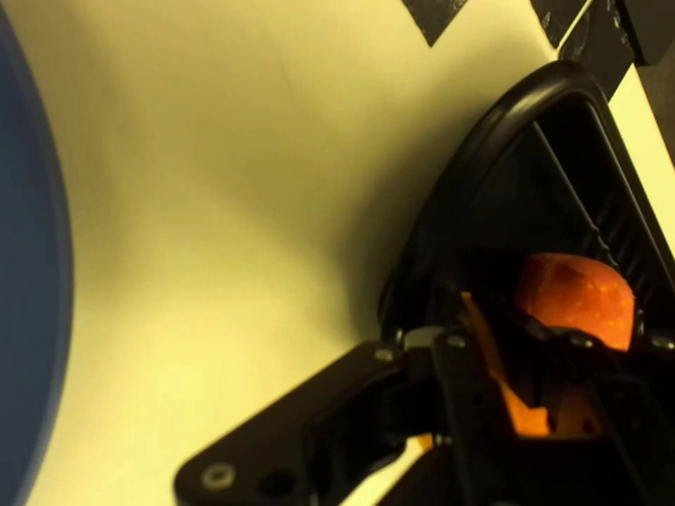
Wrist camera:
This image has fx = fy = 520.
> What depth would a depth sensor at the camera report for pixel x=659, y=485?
approximately 7cm
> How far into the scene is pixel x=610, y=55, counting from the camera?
approximately 26cm
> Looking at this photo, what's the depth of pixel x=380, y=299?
approximately 19cm
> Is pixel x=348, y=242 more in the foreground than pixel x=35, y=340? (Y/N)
N
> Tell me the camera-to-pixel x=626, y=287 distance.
approximately 21cm
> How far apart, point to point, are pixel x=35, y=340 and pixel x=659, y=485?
approximately 13cm
